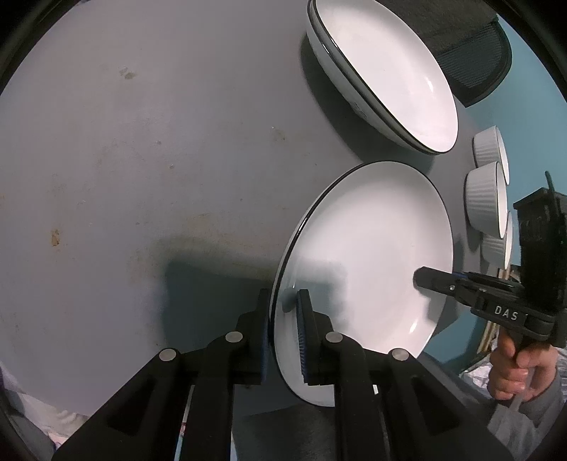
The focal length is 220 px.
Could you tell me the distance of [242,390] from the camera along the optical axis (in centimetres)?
11.8

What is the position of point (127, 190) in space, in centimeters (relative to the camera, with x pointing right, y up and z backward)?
(-7.6, 2.4, -8.6)

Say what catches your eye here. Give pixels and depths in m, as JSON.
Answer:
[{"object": "grey table", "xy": [142, 160], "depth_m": 0.087}]

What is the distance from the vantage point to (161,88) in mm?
84

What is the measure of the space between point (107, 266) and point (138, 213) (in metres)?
0.033

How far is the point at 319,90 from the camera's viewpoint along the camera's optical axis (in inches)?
4.80

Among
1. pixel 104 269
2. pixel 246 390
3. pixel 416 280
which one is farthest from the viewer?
pixel 416 280

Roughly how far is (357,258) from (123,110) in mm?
167

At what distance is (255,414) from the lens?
12.5cm

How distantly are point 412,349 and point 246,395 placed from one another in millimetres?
139

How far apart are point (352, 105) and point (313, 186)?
6.1 cm

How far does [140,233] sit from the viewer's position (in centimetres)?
9.1

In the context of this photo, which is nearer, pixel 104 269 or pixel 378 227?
pixel 104 269

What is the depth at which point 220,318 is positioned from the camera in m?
0.111

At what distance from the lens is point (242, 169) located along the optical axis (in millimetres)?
108

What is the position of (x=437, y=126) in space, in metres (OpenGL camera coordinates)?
(0.143, 0.103, -0.141)

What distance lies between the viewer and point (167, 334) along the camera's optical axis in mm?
99

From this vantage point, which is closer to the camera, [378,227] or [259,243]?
[259,243]
